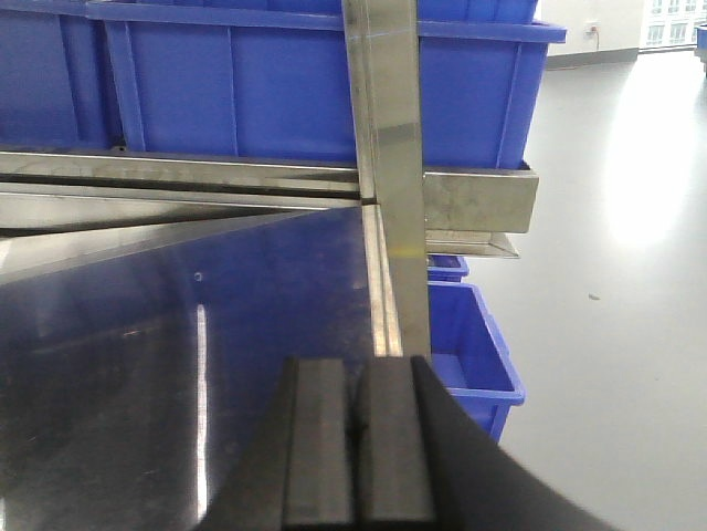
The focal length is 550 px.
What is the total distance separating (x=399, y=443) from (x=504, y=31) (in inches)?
20.45

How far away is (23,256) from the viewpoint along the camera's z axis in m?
0.537

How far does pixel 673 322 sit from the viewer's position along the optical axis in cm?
164.2

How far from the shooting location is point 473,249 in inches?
26.26

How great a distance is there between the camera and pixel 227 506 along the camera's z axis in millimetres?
74

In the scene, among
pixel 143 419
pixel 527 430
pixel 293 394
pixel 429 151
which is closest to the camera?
pixel 293 394

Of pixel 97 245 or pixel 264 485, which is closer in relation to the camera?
pixel 264 485

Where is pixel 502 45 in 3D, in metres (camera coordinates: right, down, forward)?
(0.146, -0.203, 0.549)

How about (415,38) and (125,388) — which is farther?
(415,38)

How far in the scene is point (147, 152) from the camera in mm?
569

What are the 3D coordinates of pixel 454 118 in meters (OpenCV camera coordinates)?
(0.107, -0.141, 0.591)

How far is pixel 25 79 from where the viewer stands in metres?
0.573

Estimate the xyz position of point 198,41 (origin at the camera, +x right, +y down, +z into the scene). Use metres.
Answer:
(-0.152, -0.203, 0.538)

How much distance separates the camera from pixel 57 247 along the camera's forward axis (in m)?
0.555

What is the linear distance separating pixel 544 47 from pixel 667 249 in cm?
178.2

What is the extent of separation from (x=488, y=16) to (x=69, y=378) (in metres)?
0.470

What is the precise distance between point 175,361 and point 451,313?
109.5 centimetres

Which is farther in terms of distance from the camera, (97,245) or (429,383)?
(97,245)

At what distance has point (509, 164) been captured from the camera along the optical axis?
62.4 cm

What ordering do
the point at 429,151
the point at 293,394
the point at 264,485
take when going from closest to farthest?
1. the point at 264,485
2. the point at 293,394
3. the point at 429,151

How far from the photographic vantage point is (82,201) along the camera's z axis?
562mm

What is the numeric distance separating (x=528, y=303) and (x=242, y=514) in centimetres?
172.9

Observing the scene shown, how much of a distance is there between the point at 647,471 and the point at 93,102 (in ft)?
3.810
